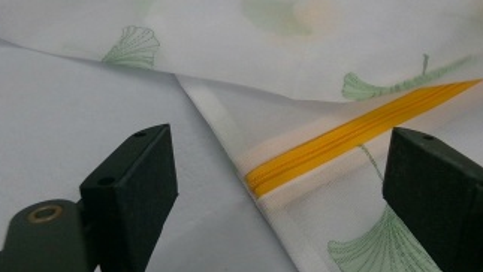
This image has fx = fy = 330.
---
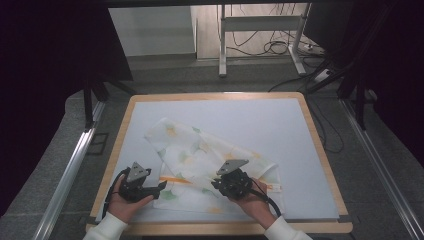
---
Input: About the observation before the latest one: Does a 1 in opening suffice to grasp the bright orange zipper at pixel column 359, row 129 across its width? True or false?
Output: true
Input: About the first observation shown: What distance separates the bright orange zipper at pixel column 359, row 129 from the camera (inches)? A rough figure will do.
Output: 6 in
